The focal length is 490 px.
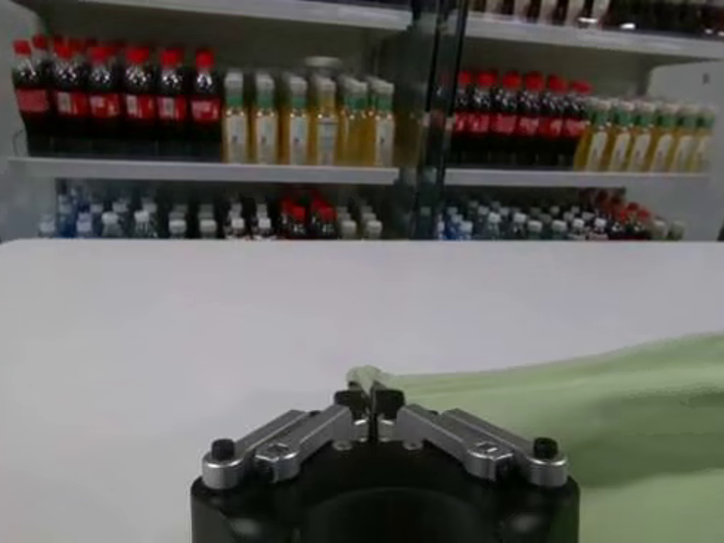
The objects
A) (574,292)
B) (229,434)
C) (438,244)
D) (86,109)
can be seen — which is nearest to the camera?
(229,434)

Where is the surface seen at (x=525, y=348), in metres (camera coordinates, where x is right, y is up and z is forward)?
(0.121, -0.057, 0.366)

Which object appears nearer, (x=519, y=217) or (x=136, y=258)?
(x=136, y=258)

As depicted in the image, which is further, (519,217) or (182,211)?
(519,217)

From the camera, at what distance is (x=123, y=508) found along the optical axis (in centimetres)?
20.9

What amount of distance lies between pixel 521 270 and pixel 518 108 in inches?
37.23

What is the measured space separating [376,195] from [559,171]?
50.9 cm

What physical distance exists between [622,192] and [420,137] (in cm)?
107.3

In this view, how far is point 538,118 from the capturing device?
52.14 inches

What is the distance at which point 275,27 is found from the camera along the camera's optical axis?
1340 mm

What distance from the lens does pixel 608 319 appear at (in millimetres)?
425

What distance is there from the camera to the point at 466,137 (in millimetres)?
1295

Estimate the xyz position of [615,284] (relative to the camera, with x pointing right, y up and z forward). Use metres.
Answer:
(0.253, -0.013, 0.497)

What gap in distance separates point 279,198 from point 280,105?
0.863ft

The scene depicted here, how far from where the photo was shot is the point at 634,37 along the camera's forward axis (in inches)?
50.51

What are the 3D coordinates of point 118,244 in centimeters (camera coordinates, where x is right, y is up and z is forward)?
(-23.8, 2.7, 46.3)

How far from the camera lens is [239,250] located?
0.480 meters

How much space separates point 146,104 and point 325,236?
52.1 cm

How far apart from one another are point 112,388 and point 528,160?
4.295 feet

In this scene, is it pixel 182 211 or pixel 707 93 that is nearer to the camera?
pixel 182 211

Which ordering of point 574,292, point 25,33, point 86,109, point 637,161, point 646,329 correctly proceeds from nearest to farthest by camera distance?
point 646,329 < point 574,292 < point 86,109 < point 25,33 < point 637,161

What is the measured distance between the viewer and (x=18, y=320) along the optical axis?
330 mm

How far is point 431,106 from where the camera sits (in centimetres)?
112.8
